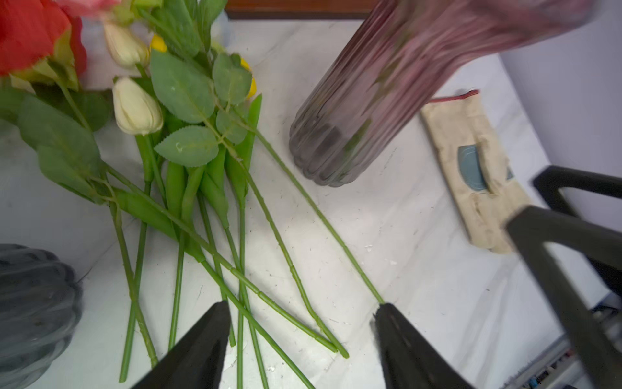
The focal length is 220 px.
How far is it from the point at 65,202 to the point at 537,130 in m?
0.734

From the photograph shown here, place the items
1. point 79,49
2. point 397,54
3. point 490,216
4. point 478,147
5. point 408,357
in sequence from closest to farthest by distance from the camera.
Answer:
point 408,357 < point 397,54 < point 79,49 < point 490,216 < point 478,147

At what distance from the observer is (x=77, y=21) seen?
0.202 metres

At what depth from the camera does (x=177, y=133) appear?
19.3 cm

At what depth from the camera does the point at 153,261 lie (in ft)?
0.686

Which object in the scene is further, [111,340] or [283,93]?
[283,93]

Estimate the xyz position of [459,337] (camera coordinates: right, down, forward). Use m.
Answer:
(0.198, 0.175, 0.280)

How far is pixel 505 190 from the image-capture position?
34.3 cm

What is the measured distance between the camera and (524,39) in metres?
0.085

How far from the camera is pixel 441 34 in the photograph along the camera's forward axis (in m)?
0.097

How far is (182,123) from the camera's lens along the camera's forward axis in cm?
21.6

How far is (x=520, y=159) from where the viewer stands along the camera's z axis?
1.291ft

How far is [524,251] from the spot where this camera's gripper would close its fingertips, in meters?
0.103

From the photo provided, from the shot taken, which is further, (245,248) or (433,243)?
(433,243)

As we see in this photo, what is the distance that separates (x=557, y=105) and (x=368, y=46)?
506 mm

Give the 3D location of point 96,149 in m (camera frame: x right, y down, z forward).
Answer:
(-0.182, -0.034, 0.189)

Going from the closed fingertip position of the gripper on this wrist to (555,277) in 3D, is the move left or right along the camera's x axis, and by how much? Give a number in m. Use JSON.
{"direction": "right", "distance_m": 0.105}

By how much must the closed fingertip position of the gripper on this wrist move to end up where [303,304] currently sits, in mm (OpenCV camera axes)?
(-3, 65, 142)

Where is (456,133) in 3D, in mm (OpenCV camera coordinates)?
(239, -87, 346)

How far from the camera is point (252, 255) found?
0.234 m

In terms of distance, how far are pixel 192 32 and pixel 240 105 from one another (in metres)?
0.072

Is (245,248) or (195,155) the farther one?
(245,248)

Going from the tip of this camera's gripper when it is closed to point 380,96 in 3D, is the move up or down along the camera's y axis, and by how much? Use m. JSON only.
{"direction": "up", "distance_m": 0.108}

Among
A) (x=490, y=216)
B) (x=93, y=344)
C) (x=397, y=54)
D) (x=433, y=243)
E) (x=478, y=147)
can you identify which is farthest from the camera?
(x=478, y=147)

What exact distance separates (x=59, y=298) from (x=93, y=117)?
14.7 centimetres

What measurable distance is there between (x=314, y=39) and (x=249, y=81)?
0.603ft

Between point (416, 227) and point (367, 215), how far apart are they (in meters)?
0.076
